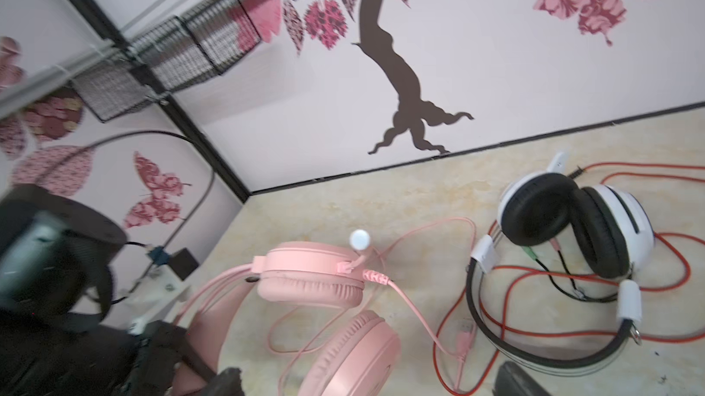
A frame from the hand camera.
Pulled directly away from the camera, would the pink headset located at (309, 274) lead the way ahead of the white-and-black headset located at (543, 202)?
no
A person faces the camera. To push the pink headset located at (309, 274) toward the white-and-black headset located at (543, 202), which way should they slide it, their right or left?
left
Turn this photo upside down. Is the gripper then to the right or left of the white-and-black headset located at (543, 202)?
right
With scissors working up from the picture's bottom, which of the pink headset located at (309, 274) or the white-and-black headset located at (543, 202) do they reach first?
the pink headset
